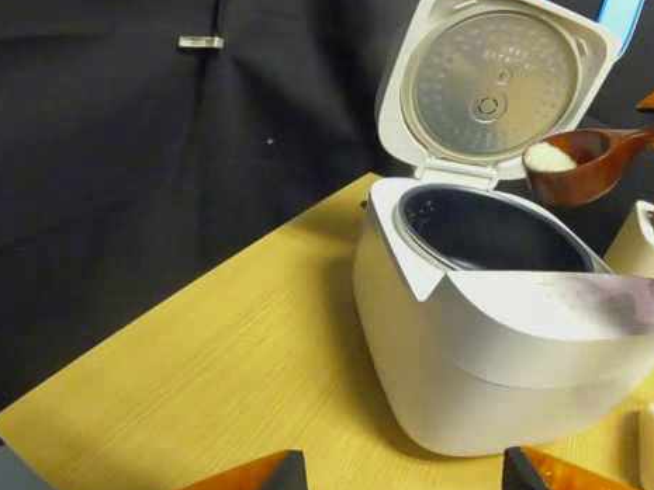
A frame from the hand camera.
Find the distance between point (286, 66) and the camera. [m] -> Somewhere near 0.857 m.
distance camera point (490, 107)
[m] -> Close to 0.439 m.
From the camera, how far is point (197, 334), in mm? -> It's roughly 418 mm from the lens.
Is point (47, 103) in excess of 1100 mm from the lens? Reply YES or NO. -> NO
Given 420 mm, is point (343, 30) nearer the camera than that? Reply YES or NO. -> NO
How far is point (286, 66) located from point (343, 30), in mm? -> Somewhere around 145 mm.
